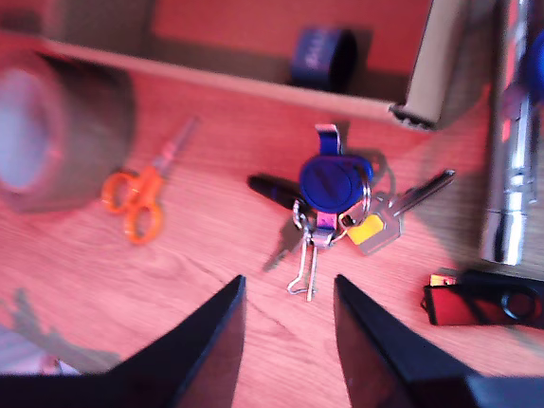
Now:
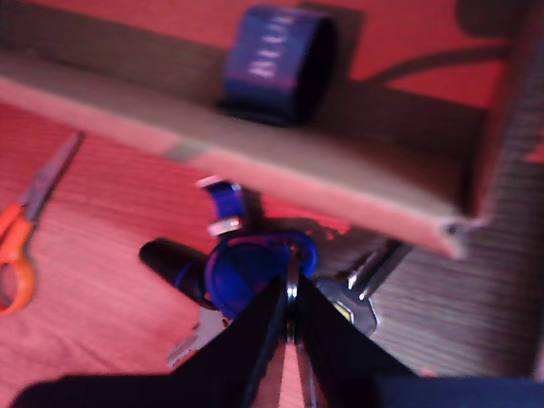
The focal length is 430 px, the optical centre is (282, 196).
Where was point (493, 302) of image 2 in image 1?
[459, 198]
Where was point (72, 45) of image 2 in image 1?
[194, 60]
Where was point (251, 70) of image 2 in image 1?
[306, 60]
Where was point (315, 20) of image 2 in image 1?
[340, 31]
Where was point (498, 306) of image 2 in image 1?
[463, 201]
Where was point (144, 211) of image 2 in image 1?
[237, 164]
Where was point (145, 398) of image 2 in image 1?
on the gripper
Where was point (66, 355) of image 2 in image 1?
[181, 269]
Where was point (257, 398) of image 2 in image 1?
on the gripper
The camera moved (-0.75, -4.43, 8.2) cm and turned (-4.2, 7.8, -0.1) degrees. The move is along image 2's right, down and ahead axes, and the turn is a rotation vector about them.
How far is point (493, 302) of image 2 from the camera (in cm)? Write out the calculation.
Same point in image 1: (459, 198)
Lens distortion: small
Corrected for the turn = (459, 198) rotated by (4.2, -7.8, 0.1) degrees = (394, 167)
Parallax in y = 167 - 302 = -135 px
Pixels from centre = 167 - 196 = -29 px
Depth = (focal length * move down - pixels from centre * move ahead) / parallax = (430 * (-4.43) - (-29) * 8.2) / (-135) = (-1904.9 - (-237.8)) / (-135) = -1667.1 / (-135) = 12.3 cm
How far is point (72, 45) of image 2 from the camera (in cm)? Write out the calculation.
Same point in image 1: (194, 60)
Lens distortion: small
Corrected for the turn = (194, 60) rotated by (4.2, -7.8, 0.1) degrees = (128, 18)
Parallax in x = 128 - 72 = 56 px
Pixels from centre = 128 - 282 = -154 px
Depth = (focal length * move right - pixels from centre * move ahead) / parallax = (430 * (-0.75) - (-154) * 8.2) / 56 = (-322.5 - (-1262.8)) / 56 = 940.3 / 56 = 16.8 cm
